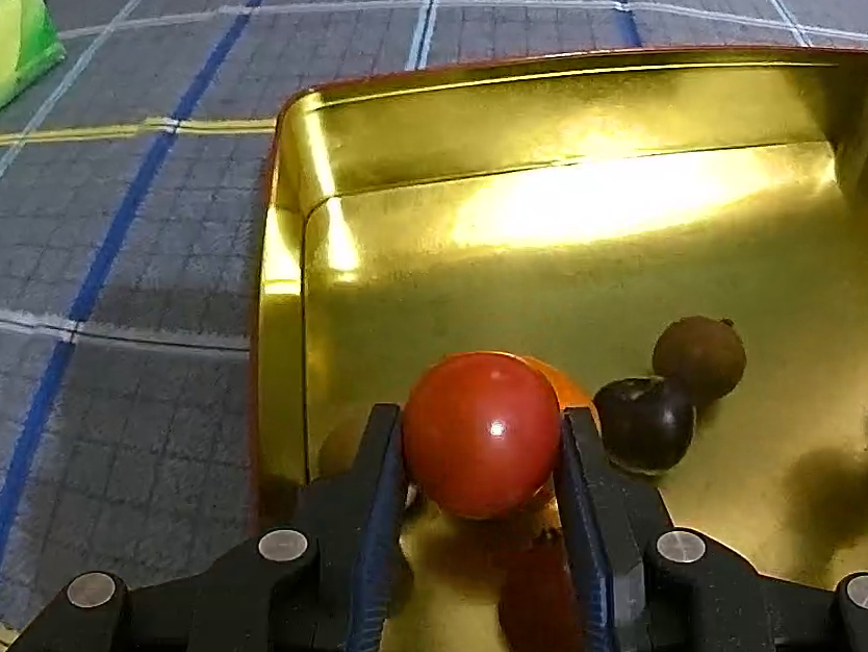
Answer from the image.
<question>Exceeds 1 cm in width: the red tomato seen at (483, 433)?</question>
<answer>Yes</answer>
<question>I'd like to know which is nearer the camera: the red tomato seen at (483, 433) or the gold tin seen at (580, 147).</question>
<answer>Going with the red tomato.</answer>
